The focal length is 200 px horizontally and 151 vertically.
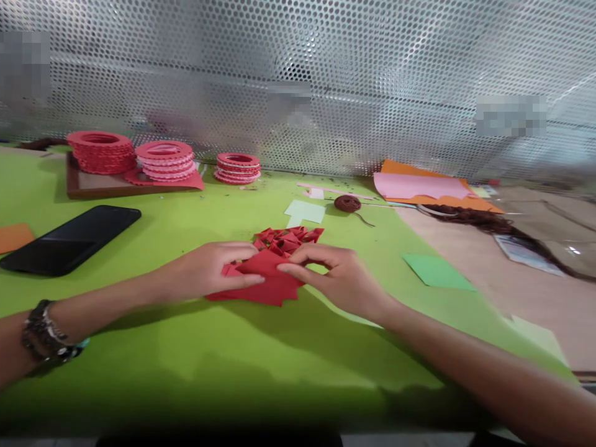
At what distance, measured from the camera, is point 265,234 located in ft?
1.052

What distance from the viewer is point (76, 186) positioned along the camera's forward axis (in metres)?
0.300

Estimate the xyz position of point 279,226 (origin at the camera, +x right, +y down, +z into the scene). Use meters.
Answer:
(-0.036, 0.008, 0.373)

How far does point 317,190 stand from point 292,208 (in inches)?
6.03

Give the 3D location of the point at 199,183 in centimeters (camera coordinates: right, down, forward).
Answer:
(-22.8, -12.2, 42.0)

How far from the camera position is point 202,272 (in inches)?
6.48

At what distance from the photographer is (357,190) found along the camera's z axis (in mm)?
636

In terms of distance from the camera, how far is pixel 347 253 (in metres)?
0.202

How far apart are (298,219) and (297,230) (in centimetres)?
7.0

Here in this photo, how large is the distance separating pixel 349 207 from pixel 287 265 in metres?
0.298

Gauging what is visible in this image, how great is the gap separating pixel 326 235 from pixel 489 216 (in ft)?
1.588

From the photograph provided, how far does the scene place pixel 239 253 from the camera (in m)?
0.186

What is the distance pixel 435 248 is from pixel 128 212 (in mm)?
568

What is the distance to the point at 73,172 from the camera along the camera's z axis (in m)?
0.313

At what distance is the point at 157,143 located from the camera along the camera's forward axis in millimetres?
389

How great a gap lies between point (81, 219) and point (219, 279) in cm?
28.2

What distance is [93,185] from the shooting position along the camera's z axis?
31.3cm

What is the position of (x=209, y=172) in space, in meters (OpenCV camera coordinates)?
(-0.251, -0.192, 0.523)
